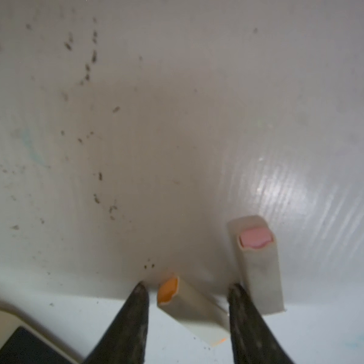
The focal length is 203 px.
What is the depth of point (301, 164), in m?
0.07
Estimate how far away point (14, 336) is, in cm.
9.7
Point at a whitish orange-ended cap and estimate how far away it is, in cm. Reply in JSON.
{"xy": [192, 311], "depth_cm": 9.2}
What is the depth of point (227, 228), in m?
0.08
